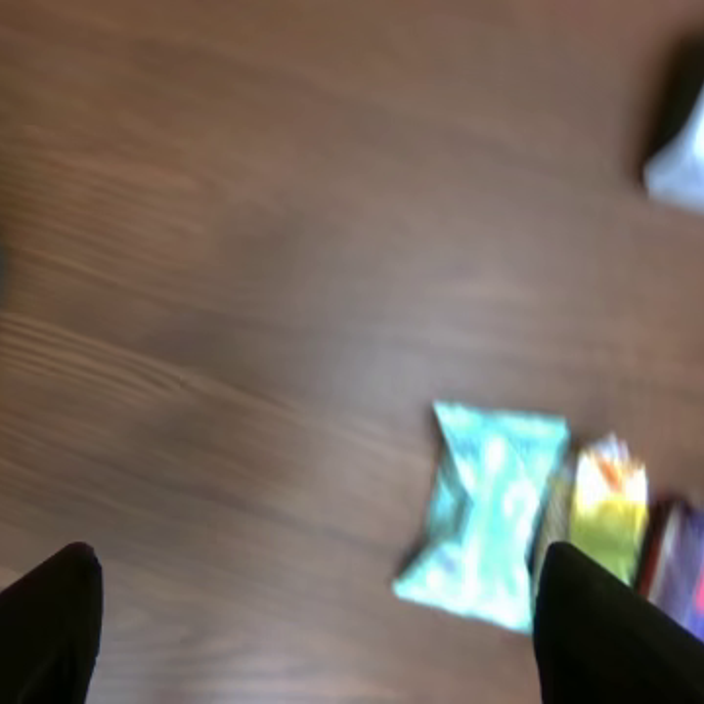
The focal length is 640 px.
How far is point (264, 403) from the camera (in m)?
0.425
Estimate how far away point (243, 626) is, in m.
0.422
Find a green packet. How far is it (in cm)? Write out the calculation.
Position in the image: (464, 577)
Edge pixels: (460, 615), (501, 412)
Apparent size = √((501 - 460)² + (615 - 412)²) = 207 px
True size ≈ 13.3 cm
Distance from the camera = focal length · true size / apparent size = 640 · 13.3 / 207 = 41.1 cm
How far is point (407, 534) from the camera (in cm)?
42.7
